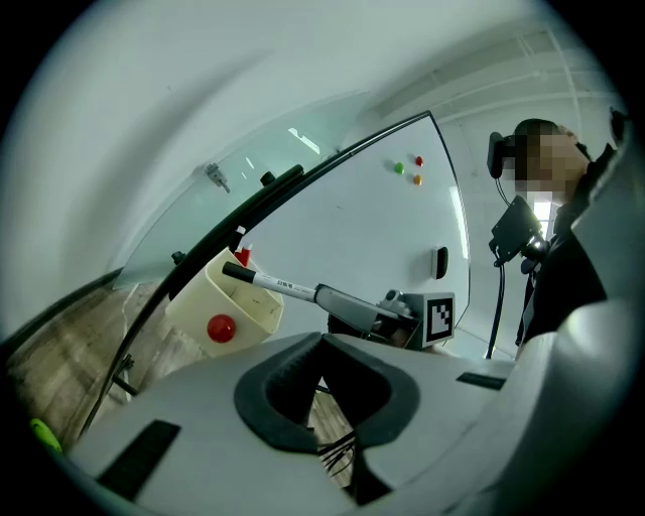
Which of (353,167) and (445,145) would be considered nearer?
(353,167)

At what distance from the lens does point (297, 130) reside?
2.862 ft

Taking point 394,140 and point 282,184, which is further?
point 394,140

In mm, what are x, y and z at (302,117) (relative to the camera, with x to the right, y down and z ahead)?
(-134, -962, 826)

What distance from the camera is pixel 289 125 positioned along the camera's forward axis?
80.3 centimetres

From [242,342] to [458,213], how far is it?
777 millimetres

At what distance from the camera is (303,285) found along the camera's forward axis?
29.2 cm

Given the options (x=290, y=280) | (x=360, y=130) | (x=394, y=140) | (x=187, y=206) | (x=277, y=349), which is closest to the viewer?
(x=277, y=349)

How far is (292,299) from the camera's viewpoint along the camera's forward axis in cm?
28.8

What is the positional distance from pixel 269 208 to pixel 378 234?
0.787 ft

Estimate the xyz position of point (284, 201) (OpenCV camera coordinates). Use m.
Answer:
(-0.064, -0.095, 0.247)

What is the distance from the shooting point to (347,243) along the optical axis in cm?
30.9

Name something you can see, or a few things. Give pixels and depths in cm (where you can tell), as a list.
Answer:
- marker (273, 285): 16.8 cm
- tray (227, 301): 14.5 cm
- person (565, 272)

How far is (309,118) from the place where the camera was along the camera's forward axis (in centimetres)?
86.4

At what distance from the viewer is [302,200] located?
259 millimetres

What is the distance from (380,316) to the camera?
0.162 meters

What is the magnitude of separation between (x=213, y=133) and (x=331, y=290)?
0.786 m

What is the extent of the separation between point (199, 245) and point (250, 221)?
0.090 meters
